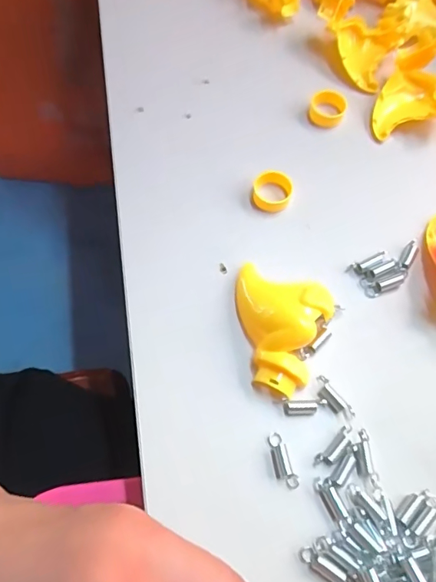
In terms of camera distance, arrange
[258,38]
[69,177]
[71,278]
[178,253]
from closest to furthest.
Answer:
[178,253], [258,38], [69,177], [71,278]

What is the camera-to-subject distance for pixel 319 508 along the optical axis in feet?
0.763

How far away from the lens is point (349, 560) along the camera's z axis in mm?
219

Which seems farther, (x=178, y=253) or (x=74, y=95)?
(x=74, y=95)

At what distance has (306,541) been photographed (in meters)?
0.227

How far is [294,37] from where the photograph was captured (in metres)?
0.362

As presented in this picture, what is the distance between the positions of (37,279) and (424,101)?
1.184 meters

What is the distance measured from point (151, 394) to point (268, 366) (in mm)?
65

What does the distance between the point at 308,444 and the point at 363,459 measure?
0.028m

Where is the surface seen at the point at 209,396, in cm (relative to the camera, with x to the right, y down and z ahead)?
(-0.5, 5.8, 25.3)

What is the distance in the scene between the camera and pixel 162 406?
24.7 cm

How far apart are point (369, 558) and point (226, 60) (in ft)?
1.129

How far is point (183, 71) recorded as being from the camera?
1.125 feet

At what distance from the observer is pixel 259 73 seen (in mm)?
352

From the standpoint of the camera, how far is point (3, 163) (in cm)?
110.3

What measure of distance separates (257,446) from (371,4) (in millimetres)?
369

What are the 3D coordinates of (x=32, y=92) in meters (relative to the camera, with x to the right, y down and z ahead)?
(-0.352, -0.376, 0.868)

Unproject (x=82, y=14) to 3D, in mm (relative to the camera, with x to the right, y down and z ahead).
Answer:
(-193, -393, 652)

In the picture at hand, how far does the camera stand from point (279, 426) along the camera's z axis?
0.820 feet

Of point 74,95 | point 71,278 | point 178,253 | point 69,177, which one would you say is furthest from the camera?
point 71,278

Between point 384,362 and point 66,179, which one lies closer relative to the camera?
point 384,362

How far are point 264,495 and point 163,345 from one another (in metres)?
0.095
